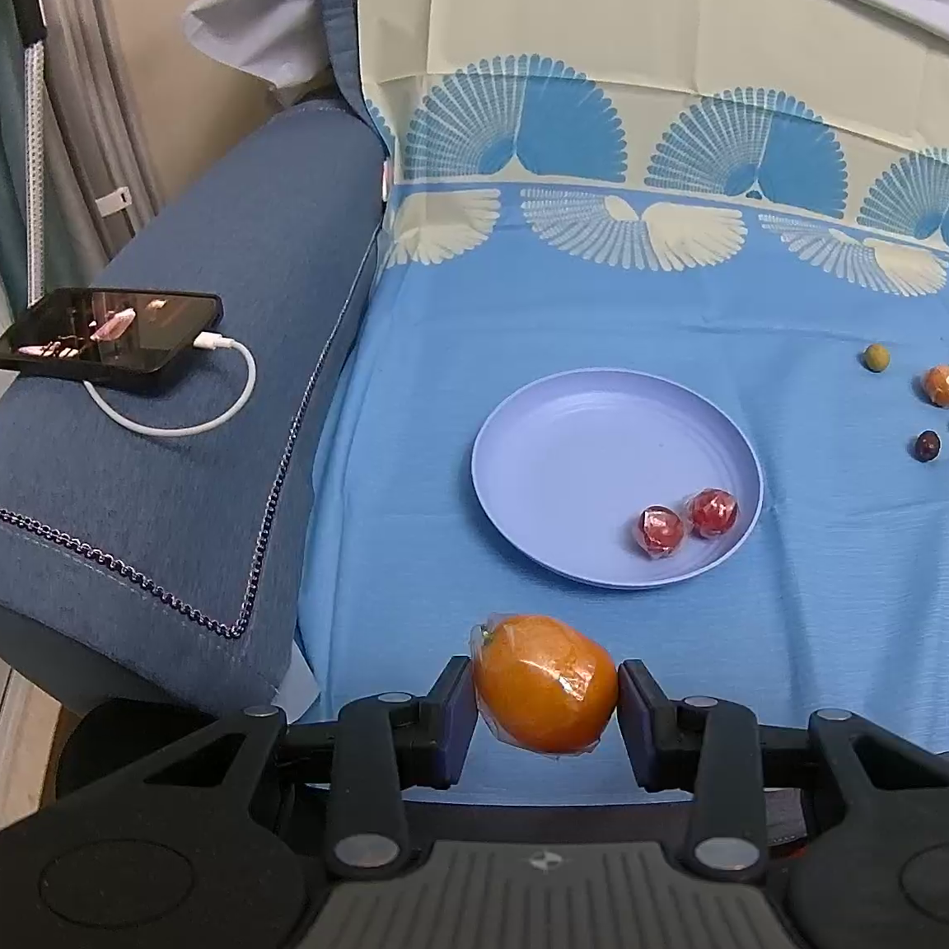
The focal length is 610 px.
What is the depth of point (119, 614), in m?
0.219
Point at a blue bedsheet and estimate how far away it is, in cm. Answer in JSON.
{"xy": [867, 592], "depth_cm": 37.2}
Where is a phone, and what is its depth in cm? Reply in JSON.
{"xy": [126, 339], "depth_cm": 26.7}
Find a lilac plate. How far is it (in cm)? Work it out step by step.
Location: (589, 447)
Endpoints: (475, 443), (758, 514)
Apparent span = √((758 - 475)² + (514 - 443)²) = 292 px
True span ≈ 20.0 cm
Distance from the camera = focal length × true span / apparent span = 610 × 20.0 / 292 = 41.8 cm
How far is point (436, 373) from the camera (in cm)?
50.1
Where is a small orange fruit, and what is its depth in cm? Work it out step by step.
Location: (543, 681)
Endpoints: (477, 652), (608, 718)
Apparent span = √((608 - 477)² + (718 - 652)²) = 147 px
True span ≈ 3.3 cm
Distance from the camera = focal length × true span / apparent span = 610 × 3.3 / 147 = 13.7 cm
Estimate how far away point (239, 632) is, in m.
0.285
